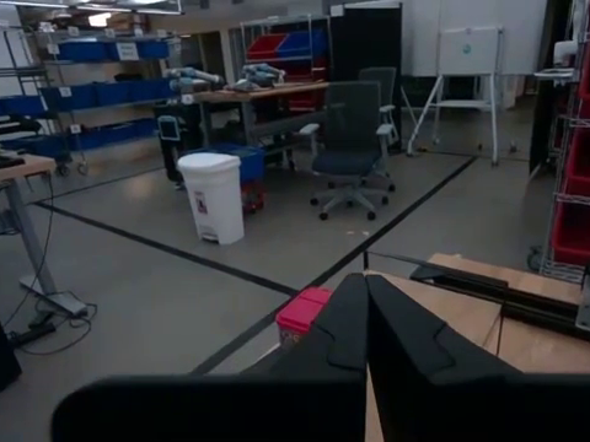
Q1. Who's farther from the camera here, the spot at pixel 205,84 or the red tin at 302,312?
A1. the spot at pixel 205,84

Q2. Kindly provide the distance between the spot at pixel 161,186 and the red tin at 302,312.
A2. about 4.32 metres

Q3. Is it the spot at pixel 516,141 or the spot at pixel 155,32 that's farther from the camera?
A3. the spot at pixel 155,32

